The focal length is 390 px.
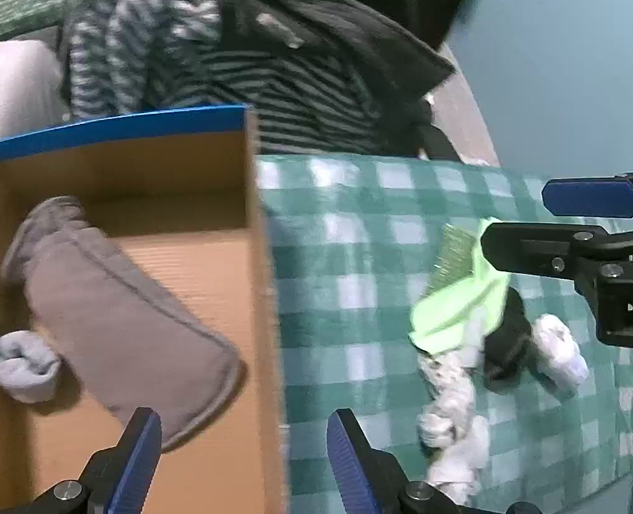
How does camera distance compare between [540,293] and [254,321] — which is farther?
[540,293]

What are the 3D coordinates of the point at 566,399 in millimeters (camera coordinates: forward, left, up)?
(333, -282, -137)

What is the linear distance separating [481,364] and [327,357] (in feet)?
0.50

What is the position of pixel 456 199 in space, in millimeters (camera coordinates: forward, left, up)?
(391, -152, 64)

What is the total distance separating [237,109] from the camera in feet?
0.80

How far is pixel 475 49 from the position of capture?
2.816 feet

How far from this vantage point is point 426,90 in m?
0.50

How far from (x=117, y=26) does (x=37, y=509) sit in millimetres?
452

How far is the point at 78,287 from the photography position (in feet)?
0.77

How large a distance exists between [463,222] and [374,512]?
354mm

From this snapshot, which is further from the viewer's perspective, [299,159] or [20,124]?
[20,124]

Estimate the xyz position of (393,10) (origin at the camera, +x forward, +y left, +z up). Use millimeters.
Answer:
(432, -119, 332)

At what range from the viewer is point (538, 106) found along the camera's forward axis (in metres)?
0.67

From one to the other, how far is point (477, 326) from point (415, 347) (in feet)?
0.19

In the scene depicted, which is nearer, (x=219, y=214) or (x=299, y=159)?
(x=219, y=214)

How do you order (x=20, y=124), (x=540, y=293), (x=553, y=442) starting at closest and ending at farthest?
(x=553, y=442) → (x=540, y=293) → (x=20, y=124)

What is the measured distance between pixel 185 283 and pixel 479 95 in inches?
36.08

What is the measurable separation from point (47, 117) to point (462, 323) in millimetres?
1108

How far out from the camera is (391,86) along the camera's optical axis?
18.75 inches

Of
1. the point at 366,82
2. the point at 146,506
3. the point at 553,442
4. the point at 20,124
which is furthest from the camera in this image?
the point at 20,124

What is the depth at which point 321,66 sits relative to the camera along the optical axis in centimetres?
49.8

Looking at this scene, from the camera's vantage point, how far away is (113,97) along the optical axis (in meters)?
0.41

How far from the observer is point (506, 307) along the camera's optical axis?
13.01 inches
